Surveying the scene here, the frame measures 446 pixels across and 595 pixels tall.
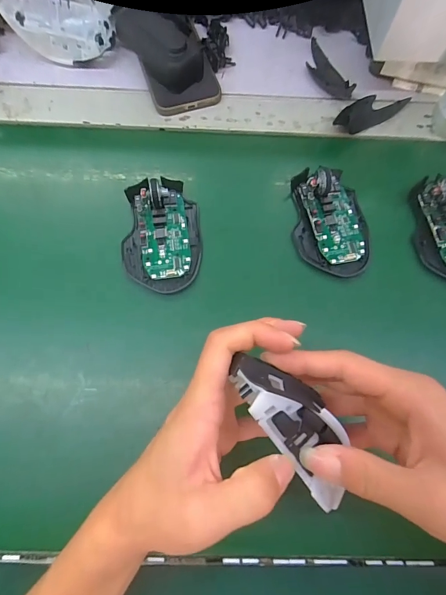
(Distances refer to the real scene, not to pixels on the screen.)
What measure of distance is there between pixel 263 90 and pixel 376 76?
0.137 m

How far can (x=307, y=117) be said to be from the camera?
391 millimetres

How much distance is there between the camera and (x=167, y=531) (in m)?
0.162

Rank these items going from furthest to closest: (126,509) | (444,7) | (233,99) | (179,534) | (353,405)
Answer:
(233,99) → (444,7) → (353,405) → (126,509) → (179,534)

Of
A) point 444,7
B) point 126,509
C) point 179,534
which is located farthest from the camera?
point 444,7

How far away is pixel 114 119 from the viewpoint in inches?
15.05

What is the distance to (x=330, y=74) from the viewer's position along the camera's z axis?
0.410m

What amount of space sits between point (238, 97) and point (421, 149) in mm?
221

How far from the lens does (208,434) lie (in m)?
0.180

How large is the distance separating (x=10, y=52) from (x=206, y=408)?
1.586 feet

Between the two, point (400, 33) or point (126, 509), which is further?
point (400, 33)

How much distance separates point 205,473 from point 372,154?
1.287 feet

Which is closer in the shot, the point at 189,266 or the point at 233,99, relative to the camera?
the point at 189,266

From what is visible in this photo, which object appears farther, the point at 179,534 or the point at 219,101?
the point at 219,101

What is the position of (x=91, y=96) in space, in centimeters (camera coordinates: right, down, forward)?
(-14.9, -22.7, 38.9)

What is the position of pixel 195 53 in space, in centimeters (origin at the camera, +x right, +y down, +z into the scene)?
(-3.0, -26.8, 37.9)

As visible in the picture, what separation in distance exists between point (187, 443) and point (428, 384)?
13.0 centimetres

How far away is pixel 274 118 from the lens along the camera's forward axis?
0.390 metres

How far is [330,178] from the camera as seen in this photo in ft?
1.093

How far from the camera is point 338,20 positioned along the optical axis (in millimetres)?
439

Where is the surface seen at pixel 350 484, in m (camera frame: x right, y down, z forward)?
(0.065, 0.095, 0.175)

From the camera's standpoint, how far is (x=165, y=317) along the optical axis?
321 mm

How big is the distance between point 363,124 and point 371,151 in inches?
1.31
